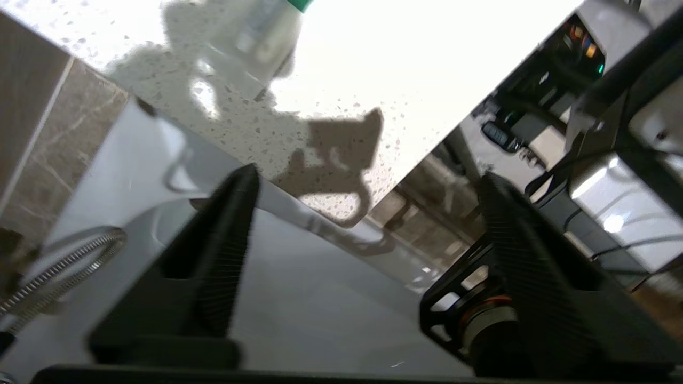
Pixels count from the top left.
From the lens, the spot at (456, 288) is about 15.5 in away.
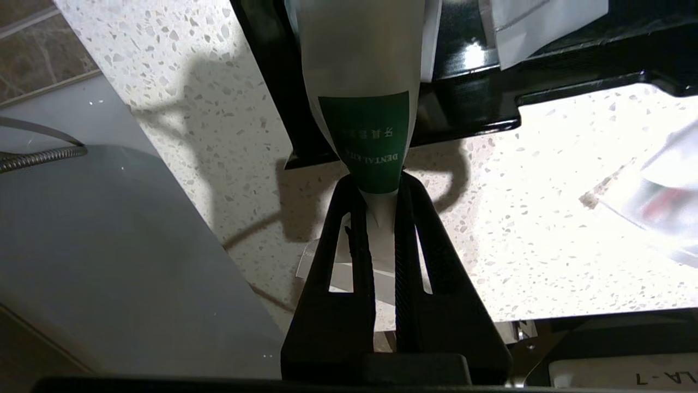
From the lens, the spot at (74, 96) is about 17.6 in away.
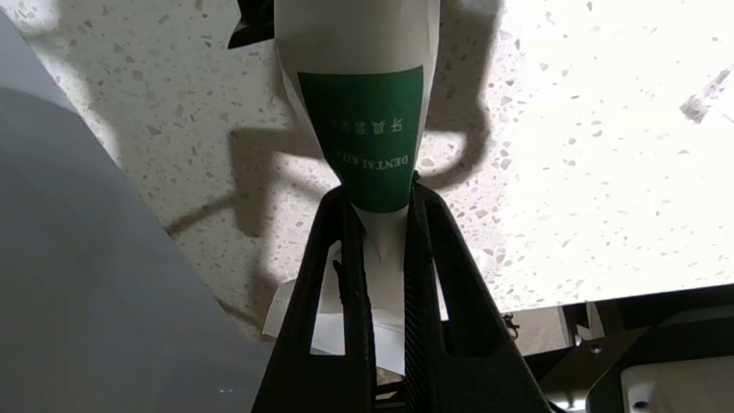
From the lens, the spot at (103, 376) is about 42.6 in away.
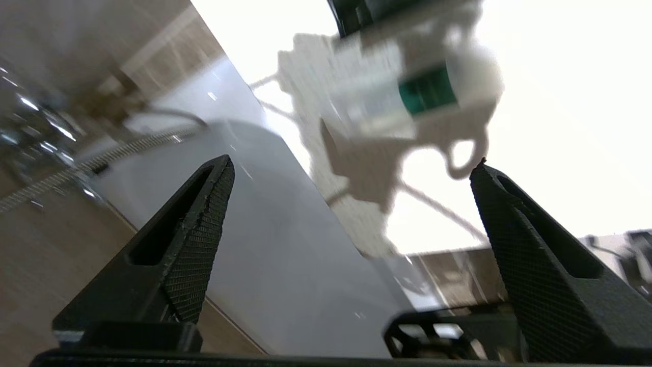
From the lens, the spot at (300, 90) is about 9.0 in away.
